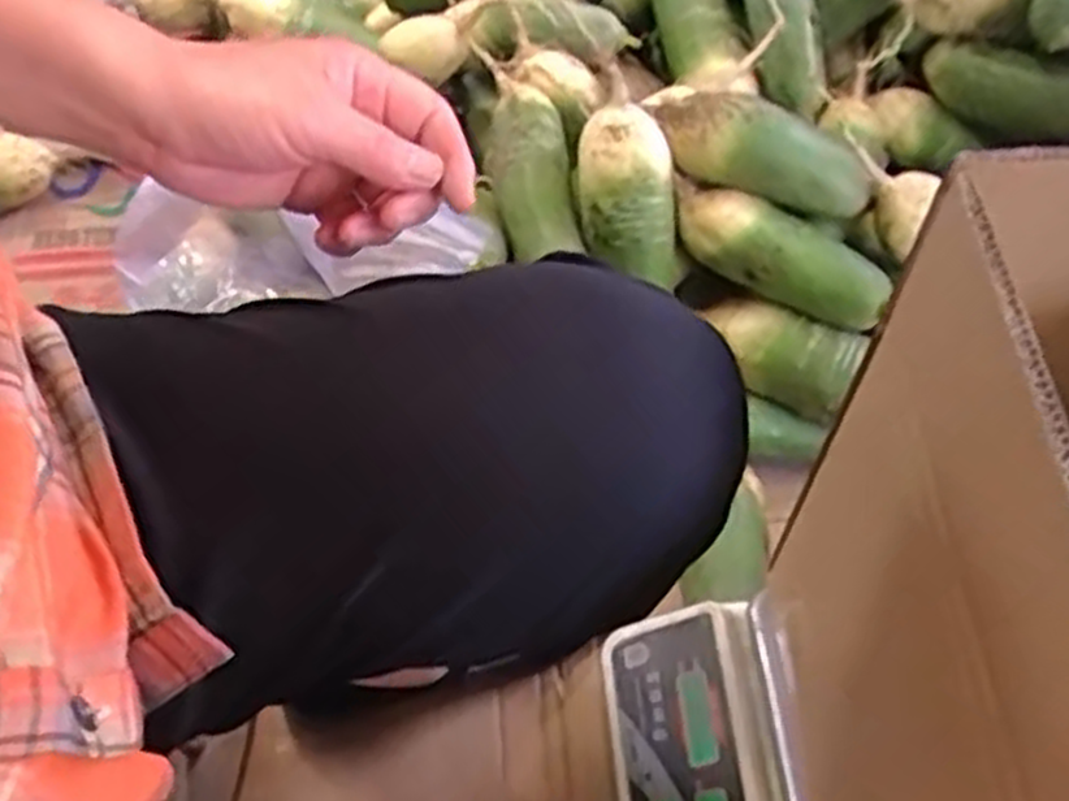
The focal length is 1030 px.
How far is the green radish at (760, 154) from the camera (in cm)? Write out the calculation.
Edge pixels: (652, 113), (868, 180)
Real span ~ 16.1 cm
Span in pixels = sqrt((868 - 652)**2 + (180 - 113)**2) = 226 px
Distance = focal length * real span / span in pixels = 1030 * 16.1 / 226 = 73.4 cm
